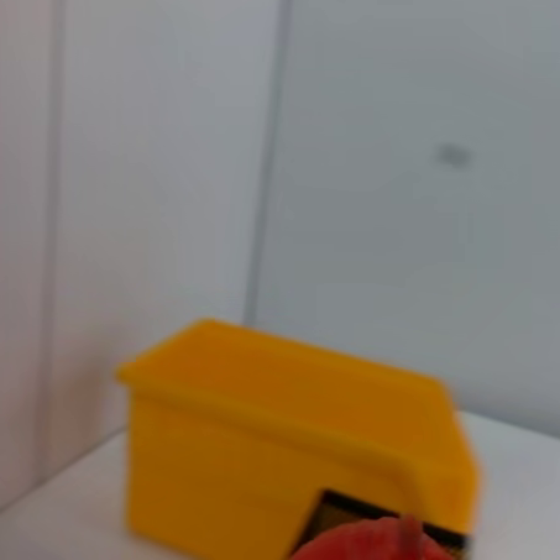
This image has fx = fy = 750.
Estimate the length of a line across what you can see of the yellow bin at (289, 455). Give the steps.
Real size: about 22.9 cm
Edge pixels: (127, 440), (466, 440)
Size in pixels = 466 - 127 = 339 px
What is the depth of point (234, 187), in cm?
78.3
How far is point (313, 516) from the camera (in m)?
0.361
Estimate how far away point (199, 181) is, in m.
0.703
